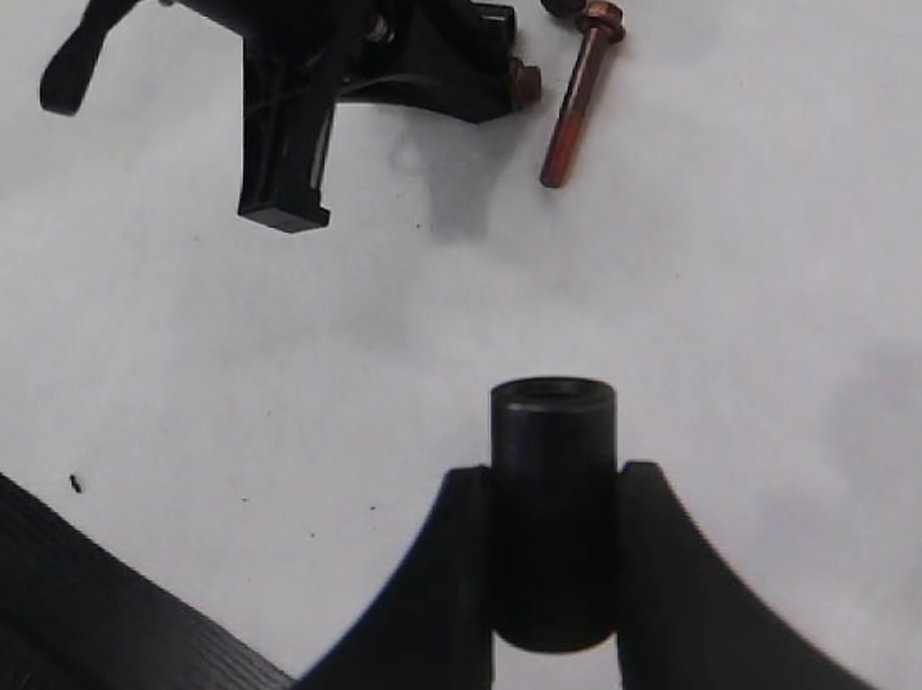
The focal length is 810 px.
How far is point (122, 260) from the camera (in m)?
0.346
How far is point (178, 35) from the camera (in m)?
0.372
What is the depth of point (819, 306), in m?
0.290
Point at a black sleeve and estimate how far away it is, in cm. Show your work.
Pixel: (553, 424)
Edge pixels: (553, 378), (553, 652)
Size in the image = 652 - 378 = 274 px
Actual size ~ 3.5 cm
Depth = focal length * actual size / size in the image = 810 * 3.5 / 274 = 10.3 cm
